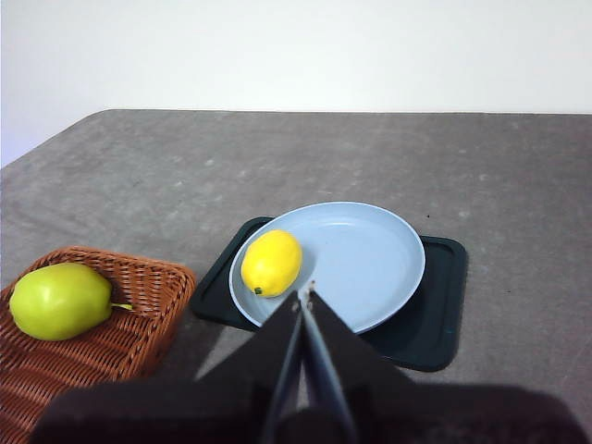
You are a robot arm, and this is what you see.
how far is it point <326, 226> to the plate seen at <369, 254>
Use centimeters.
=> 7.0
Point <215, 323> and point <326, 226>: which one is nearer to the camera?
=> point <215, 323>
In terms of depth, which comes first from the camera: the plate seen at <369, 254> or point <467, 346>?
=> point <467, 346>
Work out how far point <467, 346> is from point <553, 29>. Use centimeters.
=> 48.1
